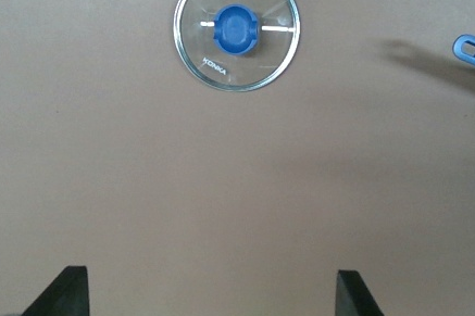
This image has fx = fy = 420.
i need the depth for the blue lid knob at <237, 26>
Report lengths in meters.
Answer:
approximately 0.525m
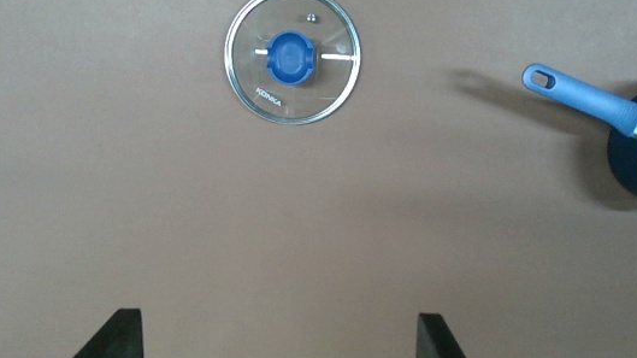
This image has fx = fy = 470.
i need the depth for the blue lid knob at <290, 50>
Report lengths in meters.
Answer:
approximately 0.542m
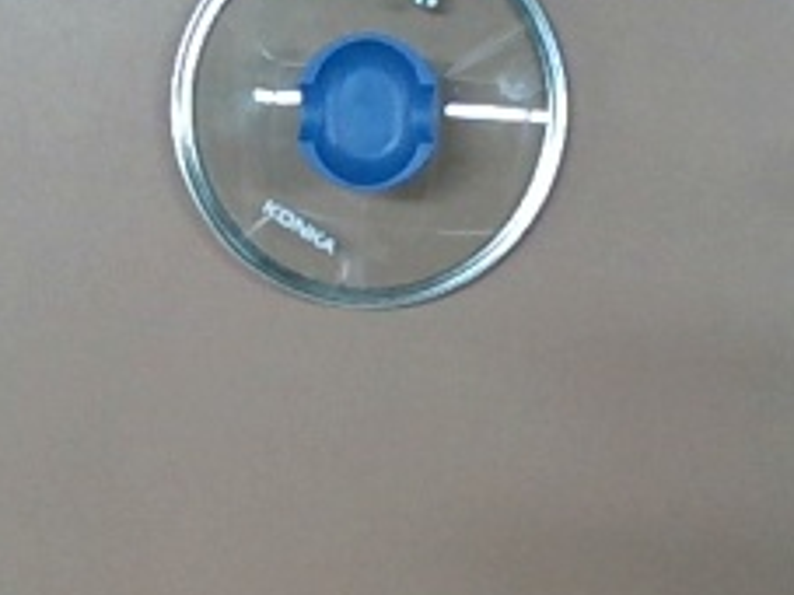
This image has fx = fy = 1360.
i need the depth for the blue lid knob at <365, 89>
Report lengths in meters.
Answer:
approximately 0.540m
